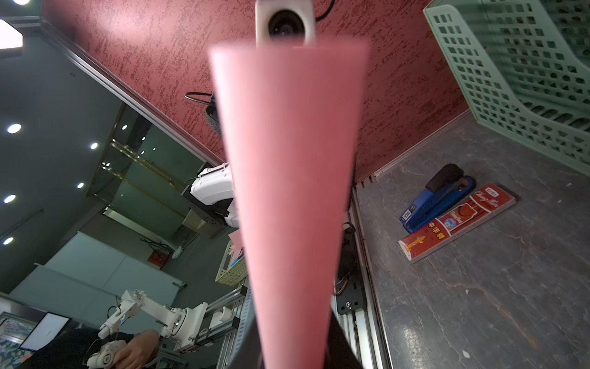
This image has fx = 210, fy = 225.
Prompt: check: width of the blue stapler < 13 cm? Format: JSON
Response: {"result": true}

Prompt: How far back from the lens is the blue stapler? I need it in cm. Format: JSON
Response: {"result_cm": 40.7}

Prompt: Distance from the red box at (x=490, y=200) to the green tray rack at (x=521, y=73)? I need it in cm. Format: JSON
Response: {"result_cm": 25.0}

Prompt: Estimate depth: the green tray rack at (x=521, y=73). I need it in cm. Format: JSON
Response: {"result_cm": 40.0}

